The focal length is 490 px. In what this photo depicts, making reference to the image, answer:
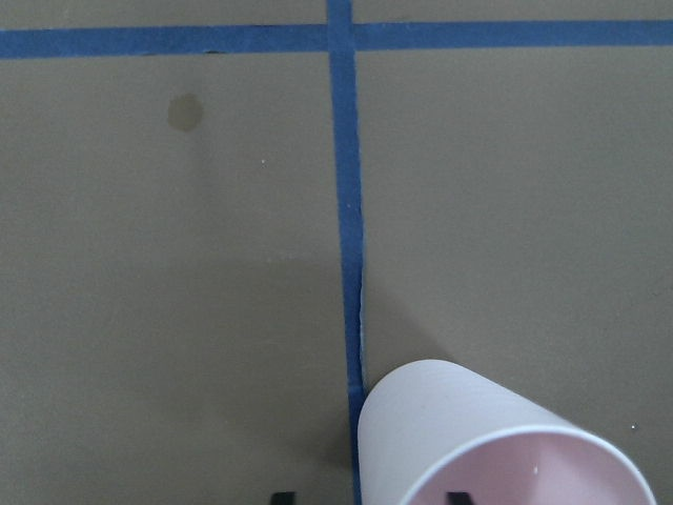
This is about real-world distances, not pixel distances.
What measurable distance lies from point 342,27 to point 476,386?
0.140 m

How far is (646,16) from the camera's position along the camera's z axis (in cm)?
19.9

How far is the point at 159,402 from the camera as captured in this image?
19.2 centimetres

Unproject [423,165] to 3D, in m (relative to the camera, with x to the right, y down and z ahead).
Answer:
(0.034, -0.036, 0.195)

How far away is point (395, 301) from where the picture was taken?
19.9cm

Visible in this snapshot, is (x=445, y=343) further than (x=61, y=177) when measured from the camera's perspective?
Yes

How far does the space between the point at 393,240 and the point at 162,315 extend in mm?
95

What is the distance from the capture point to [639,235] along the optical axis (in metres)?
0.209

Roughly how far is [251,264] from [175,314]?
0.035m

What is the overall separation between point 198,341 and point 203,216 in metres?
0.049

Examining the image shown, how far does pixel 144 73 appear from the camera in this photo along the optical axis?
0.587 ft

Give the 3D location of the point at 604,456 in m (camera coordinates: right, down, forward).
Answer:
(0.078, 0.059, 0.143)

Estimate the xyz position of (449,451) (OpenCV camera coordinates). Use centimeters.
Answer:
(2.8, 4.9, 12.1)

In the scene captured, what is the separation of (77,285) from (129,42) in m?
0.092

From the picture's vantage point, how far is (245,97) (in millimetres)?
184

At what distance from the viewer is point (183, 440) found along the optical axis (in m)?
0.195

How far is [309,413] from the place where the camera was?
0.200 metres

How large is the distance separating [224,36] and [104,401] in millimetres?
146

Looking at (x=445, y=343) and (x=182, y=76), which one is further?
(x=445, y=343)

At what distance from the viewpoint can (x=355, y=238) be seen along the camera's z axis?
19.4cm

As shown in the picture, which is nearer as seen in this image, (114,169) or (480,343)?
(114,169)
